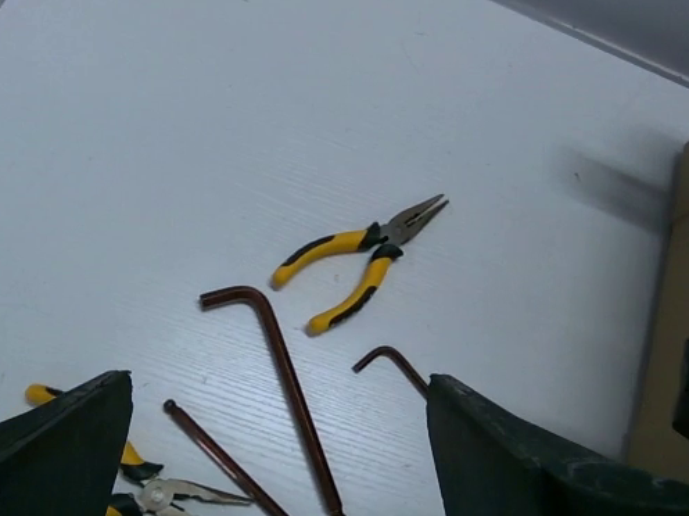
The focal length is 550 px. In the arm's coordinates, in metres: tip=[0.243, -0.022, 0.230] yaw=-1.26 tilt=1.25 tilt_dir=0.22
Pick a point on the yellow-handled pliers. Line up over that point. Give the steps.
Yellow-handled pliers: pixel (406, 225)
Where the gripper would land: (208, 464)
Error right in the image ≈ 0.143 m
Error up in the image ≈ 0.185 m
Image right, in the arm's axes = (cos(yaw), sin(yaw)) = (cos(-1.26), sin(-1.26)) = (0.306, -0.952)
Image up, in the arm's axes = (-sin(yaw), cos(yaw)) = (0.952, 0.306)
Move = error right * image right + error up * image up = 0.143 * (0.306, -0.952) + 0.185 * (0.952, 0.306) = (0.220, -0.080) m
Target = tip + move = (0.243, -0.022) + (0.220, -0.080) = (0.463, -0.102) m
Length of the move = sqrt(0.220^2 + (-0.080)^2) = 0.234 m
Lined up before the move (within 0.02 m)? 0.234 >= 0.02, so no
